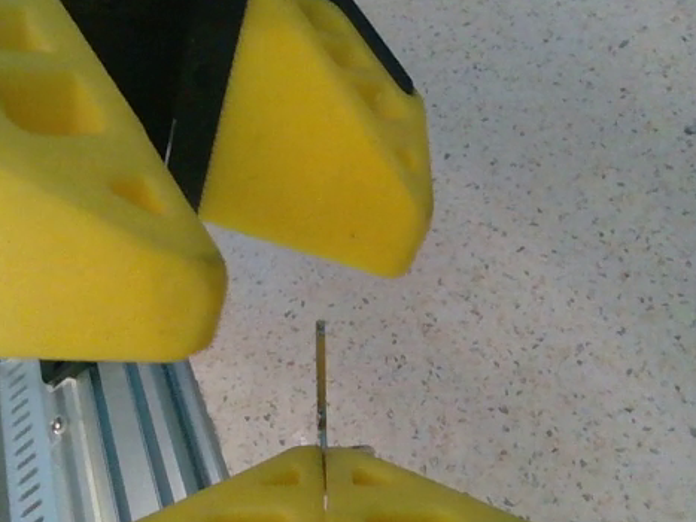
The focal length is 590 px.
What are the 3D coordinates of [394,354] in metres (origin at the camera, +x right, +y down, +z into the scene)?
(0.023, 0.046, 0.291)

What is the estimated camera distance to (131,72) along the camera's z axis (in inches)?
4.97

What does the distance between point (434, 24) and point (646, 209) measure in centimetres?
18.6

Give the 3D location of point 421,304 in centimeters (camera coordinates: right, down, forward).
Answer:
(3.6, 2.2, 29.6)

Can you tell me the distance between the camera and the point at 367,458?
8.6cm

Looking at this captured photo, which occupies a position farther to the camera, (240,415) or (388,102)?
(240,415)

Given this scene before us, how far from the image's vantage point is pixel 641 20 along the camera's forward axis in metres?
0.31

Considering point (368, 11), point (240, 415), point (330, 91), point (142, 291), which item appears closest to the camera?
point (142, 291)

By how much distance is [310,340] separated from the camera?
316 mm

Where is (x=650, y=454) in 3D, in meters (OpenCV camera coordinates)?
(0.115, 0.074, 0.226)

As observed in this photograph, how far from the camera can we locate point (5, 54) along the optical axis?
0.06 m

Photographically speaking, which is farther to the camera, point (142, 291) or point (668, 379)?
point (668, 379)

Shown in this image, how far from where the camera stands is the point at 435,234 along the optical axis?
0.31 meters

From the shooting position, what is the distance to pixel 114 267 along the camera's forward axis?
0.06 metres

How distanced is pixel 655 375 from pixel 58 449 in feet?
1.12

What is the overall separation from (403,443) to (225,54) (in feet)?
0.66

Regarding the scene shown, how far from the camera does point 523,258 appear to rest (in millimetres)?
282

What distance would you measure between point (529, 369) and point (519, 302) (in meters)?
0.03

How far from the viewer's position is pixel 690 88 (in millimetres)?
282

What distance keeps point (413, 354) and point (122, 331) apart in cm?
23.1

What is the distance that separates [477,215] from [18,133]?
0.27m

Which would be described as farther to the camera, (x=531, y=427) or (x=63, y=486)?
(x=63, y=486)

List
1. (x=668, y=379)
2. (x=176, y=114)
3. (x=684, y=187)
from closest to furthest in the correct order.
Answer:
1. (x=176, y=114)
2. (x=668, y=379)
3. (x=684, y=187)
